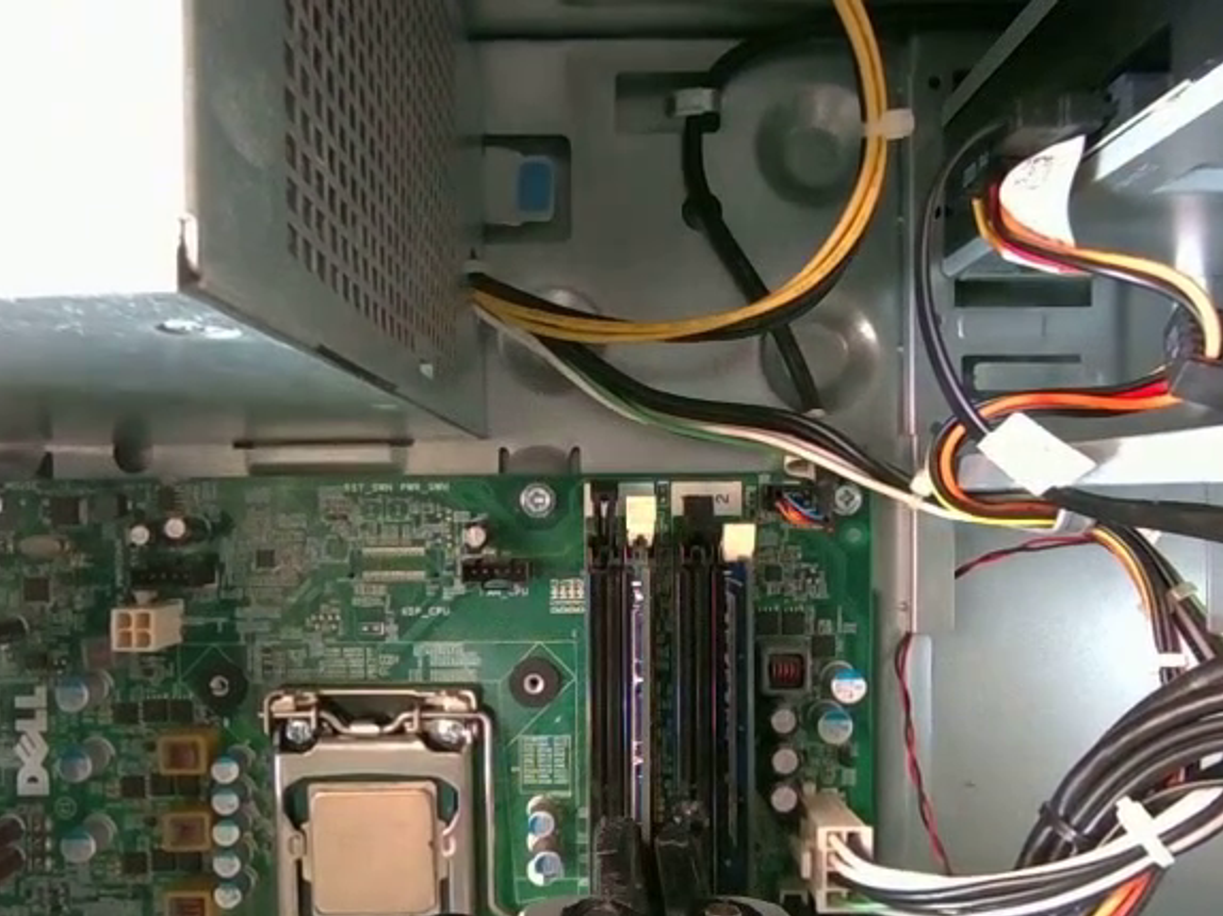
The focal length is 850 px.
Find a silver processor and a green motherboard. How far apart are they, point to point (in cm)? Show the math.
Silver processor: at (373, 851), depth ≈ 19.5 cm
Green motherboard: at (373, 563), depth ≈ 20.0 cm
Difference across the image ≈ 6.7 cm
Depth difference = 20.0 - 19.5 = 0.5 cm
Straight-line distance = sqrt(difference across the image^2 + depth difference^2) = sqrt(6.7^2 + 0.5^2) = 6.7 cm
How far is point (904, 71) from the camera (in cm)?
20.0
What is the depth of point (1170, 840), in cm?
14.2
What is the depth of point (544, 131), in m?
0.207
